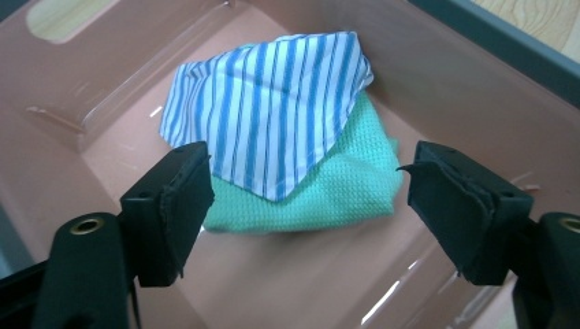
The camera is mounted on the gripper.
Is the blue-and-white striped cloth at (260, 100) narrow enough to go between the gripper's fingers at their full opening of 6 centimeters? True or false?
False.
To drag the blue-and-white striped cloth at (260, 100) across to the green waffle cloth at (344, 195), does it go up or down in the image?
down
